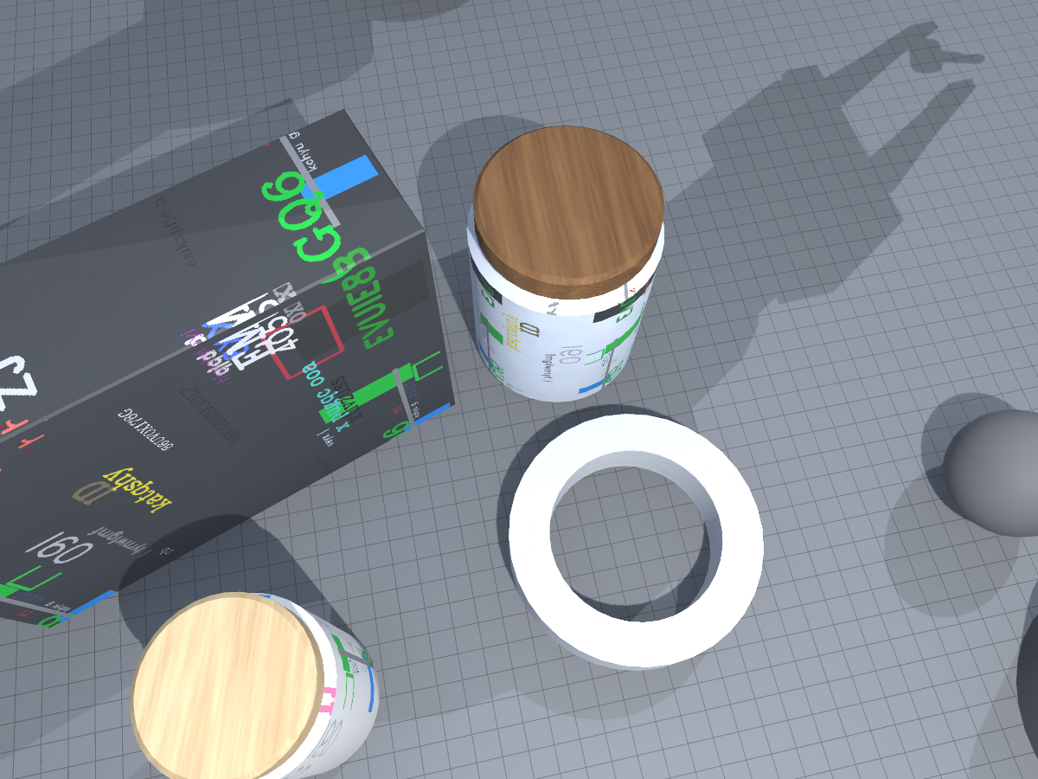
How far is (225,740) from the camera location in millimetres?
234

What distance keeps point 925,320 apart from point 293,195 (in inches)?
12.96

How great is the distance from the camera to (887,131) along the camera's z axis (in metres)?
0.470

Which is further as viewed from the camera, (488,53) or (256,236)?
(488,53)

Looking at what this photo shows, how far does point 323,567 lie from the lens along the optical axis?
37.0 centimetres

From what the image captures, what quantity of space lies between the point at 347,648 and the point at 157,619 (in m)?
0.118

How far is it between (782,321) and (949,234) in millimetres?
113

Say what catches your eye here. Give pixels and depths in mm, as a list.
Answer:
- jar (251,692): 239 mm

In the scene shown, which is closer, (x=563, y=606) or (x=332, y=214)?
(x=332, y=214)

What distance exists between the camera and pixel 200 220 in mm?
260

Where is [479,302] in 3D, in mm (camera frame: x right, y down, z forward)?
(-17, -38, 348)

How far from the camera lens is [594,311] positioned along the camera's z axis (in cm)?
31.3

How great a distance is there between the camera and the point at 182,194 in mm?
264

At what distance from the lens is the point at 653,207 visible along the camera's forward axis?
0.309 m

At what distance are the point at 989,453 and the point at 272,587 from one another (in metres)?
0.320

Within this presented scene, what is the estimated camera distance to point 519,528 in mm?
354

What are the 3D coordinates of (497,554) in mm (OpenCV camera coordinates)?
(-10, 76, 373)

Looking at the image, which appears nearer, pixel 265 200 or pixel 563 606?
pixel 265 200
